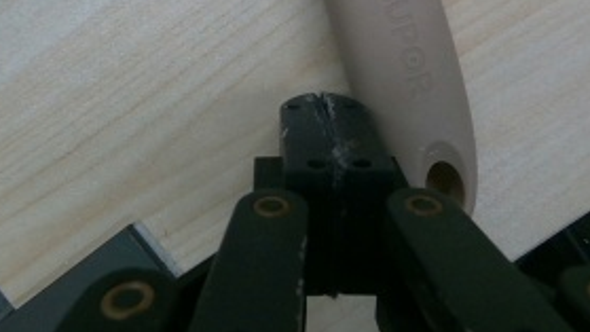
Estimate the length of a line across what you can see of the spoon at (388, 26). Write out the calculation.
Physical span ≈ 3.0 cm
Endpoints: (338, 41), (442, 11)
Span in pixels = sqrt((442 - 338)^2 + (41 - 11)^2) = 108 px
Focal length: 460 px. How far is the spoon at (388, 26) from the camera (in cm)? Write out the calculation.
Distance = focal length * physical span / span in pixels = 460 * 3.0 / 108 = 12.8 cm
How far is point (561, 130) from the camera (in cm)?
15.7
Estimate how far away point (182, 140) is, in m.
0.151
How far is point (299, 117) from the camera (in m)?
0.102
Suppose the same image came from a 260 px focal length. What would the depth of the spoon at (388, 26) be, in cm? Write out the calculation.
Distance = focal length * physical span / span in pixels = 260 * 3.0 / 108 = 7.2 cm
